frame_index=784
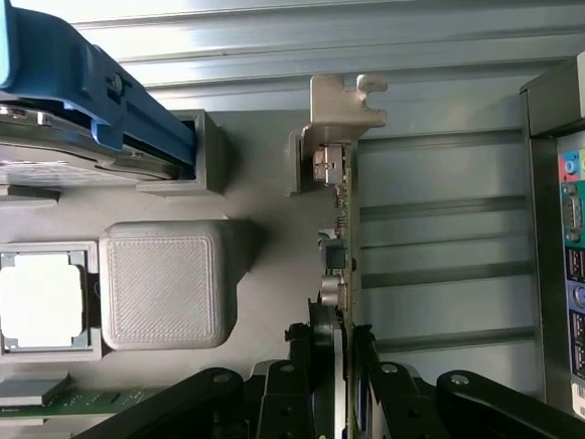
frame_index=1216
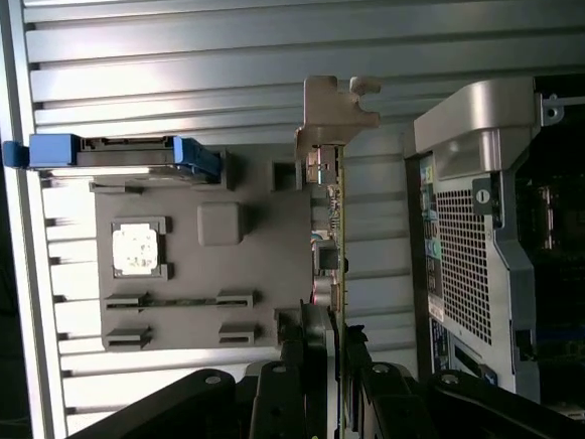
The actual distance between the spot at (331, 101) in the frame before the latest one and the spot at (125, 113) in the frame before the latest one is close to 6.0 cm.
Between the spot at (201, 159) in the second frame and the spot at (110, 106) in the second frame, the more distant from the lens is the spot at (110, 106) in the second frame.
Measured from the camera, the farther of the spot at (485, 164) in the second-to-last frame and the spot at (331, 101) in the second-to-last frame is the spot at (485, 164) in the second-to-last frame.
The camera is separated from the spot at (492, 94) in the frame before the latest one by 23.0 cm.
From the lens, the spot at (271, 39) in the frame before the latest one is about 23.1 cm away.
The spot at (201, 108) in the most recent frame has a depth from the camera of 40.9 cm.
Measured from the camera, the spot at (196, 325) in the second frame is 40.9 cm away.
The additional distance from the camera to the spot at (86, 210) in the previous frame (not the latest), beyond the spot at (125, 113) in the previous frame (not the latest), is 11.6 cm.
